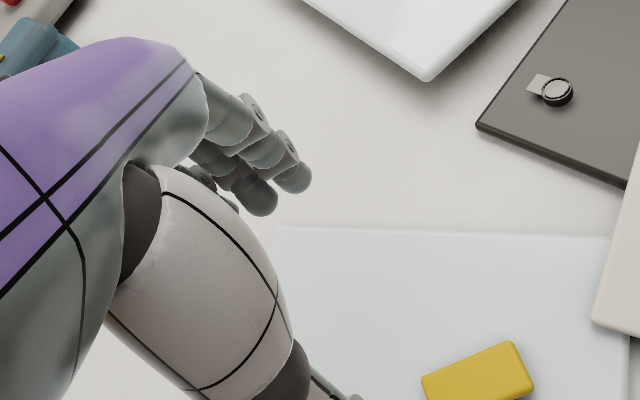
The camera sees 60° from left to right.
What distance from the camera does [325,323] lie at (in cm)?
35.9

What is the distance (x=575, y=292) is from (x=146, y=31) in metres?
0.594

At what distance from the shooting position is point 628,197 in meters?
0.281

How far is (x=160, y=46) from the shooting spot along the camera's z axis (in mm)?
124

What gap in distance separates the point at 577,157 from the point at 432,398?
0.531ft

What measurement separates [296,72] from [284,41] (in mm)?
50

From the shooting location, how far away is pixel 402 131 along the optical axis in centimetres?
41.0

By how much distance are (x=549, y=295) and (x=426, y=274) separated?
72mm

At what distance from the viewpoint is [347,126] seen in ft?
1.445

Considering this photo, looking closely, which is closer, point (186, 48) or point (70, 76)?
point (70, 76)

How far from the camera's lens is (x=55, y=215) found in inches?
2.66

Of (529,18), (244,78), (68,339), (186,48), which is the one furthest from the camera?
(186,48)

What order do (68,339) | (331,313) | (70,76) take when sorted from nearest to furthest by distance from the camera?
(68,339), (70,76), (331,313)

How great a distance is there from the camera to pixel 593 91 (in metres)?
0.335

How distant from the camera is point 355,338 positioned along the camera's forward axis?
34.3cm

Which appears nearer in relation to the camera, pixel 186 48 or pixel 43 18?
pixel 186 48

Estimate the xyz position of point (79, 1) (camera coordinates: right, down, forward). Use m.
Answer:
(-0.371, -0.306, 0.847)

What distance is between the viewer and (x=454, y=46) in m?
0.381

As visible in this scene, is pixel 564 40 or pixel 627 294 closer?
pixel 627 294

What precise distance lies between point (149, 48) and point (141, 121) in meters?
0.029

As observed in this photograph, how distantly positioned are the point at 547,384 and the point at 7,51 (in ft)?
2.353

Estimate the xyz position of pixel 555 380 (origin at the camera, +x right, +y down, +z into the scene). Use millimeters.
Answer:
(119, 91, 276)

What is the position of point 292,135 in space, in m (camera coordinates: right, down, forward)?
(-0.023, -0.055, 0.468)
